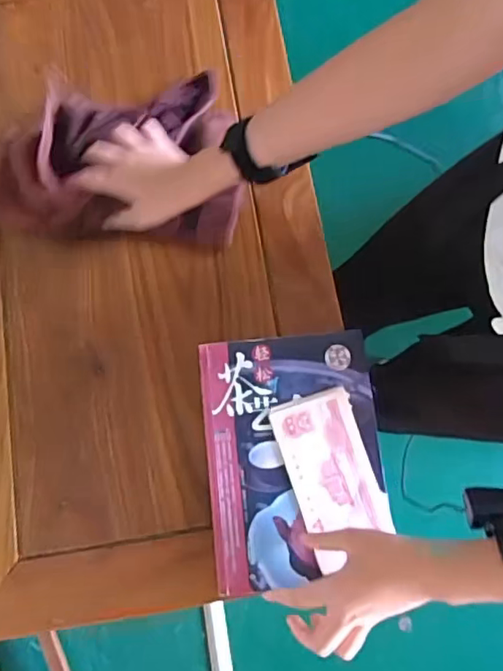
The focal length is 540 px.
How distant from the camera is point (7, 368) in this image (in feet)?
1.866

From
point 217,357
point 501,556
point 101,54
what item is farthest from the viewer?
point 101,54

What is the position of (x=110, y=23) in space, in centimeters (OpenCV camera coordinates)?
(-17.4, -38.6, 64.7)

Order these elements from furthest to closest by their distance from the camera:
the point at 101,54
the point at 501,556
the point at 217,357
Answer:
the point at 101,54
the point at 217,357
the point at 501,556

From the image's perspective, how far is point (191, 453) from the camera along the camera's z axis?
55.3 cm

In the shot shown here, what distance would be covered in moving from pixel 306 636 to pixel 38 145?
55.6 centimetres

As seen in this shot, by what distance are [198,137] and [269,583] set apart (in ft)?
1.514

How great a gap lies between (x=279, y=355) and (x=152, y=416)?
5.75 inches

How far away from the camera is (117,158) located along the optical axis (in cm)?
56.4

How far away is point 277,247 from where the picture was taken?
592 mm

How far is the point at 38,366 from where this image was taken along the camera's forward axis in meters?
0.568

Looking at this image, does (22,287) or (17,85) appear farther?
(17,85)

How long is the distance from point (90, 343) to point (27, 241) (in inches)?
5.22

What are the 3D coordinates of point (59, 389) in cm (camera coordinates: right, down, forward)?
(-20.1, 5.6, 56.3)

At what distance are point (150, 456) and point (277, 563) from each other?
0.160 m

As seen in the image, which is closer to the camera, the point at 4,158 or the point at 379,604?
the point at 379,604

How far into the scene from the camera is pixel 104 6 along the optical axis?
64.9 cm

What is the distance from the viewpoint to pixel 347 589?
469 mm

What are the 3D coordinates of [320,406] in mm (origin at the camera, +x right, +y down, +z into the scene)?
(69, 71, 549)

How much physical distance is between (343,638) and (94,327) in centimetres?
37.3

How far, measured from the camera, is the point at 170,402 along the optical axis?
56.1 cm

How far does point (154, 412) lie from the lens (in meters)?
0.559

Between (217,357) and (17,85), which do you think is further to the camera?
(17,85)
